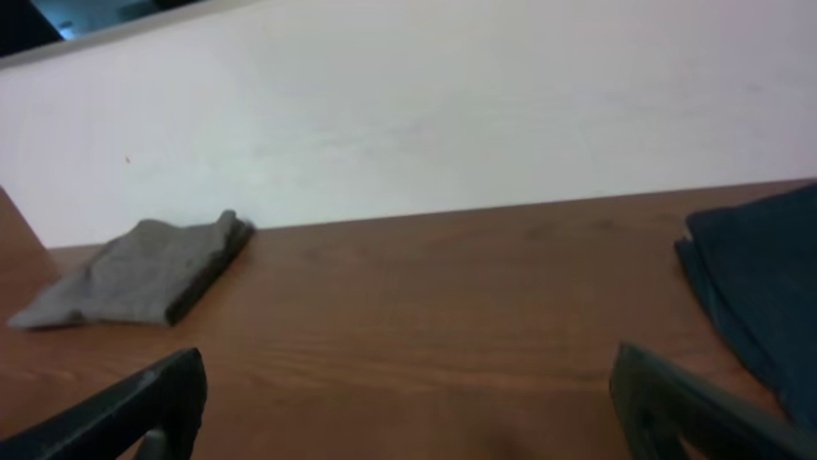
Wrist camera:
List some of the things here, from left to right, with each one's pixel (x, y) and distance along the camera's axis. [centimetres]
1. gray folded cloth: [155, 272], 62.9 cm
2. dark blue folded cloth: [752, 267], 37.7 cm

